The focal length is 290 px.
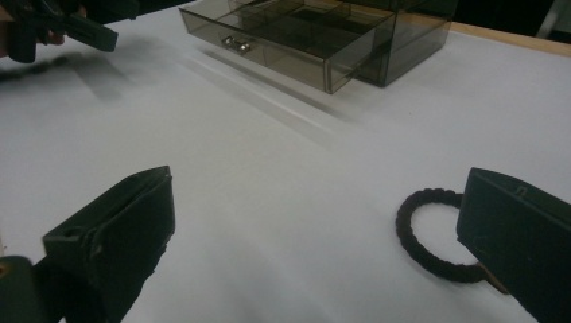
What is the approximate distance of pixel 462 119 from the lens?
0.814 ft

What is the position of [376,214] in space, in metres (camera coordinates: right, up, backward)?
(0.057, -0.033, -0.183)

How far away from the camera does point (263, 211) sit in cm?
18.9

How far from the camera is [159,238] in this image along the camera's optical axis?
0.255ft

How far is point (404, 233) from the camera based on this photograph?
166 mm

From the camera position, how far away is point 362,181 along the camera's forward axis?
0.204m

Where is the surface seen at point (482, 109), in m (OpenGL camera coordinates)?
(0.174, 0.045, -0.256)

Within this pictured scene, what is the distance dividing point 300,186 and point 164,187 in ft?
0.432

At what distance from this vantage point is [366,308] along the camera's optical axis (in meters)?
0.143

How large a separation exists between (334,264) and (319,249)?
1.2 centimetres

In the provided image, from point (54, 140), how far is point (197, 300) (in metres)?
0.215

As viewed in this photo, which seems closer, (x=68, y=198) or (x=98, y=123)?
(x=68, y=198)

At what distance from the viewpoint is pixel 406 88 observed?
0.288 m

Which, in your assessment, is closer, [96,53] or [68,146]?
[68,146]

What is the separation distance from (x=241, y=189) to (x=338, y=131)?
9.6 cm

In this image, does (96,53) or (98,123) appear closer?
(98,123)

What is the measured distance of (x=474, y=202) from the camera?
0.082m
